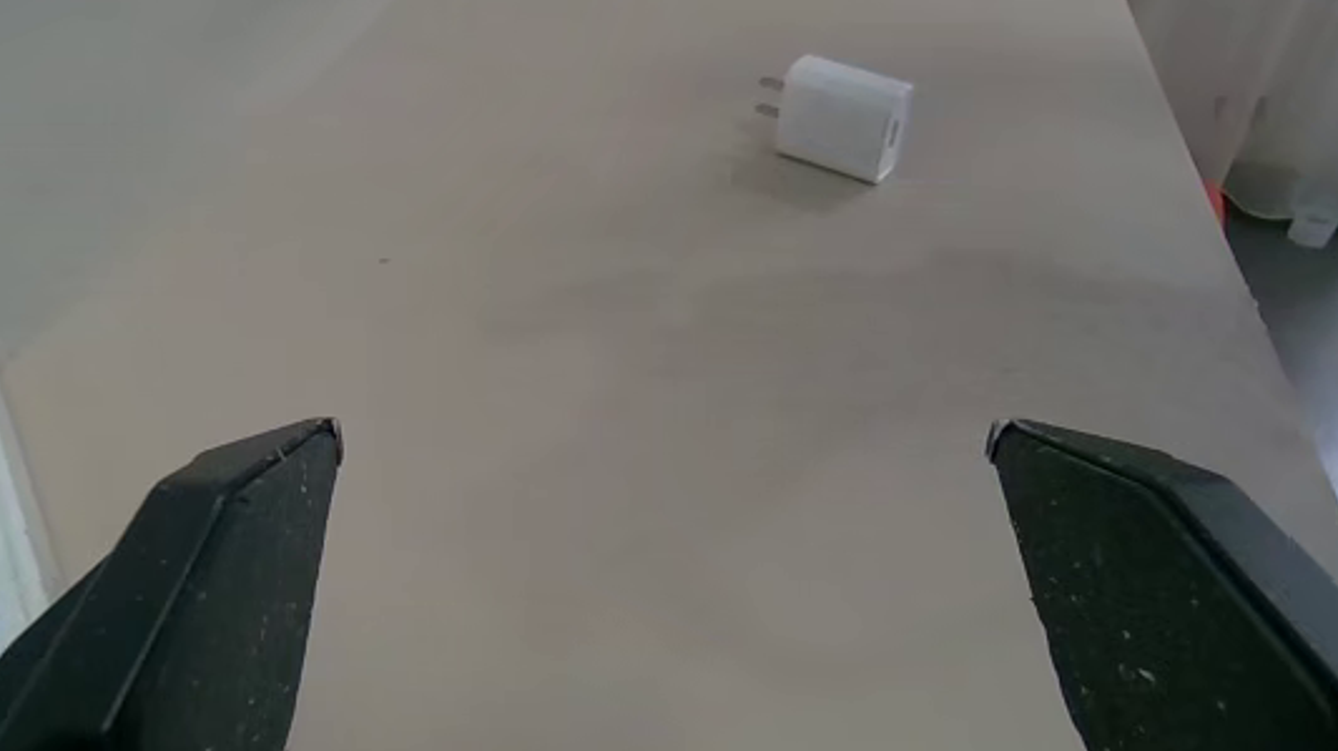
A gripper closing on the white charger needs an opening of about 5.3 cm.
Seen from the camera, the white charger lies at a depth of 38.2 cm.
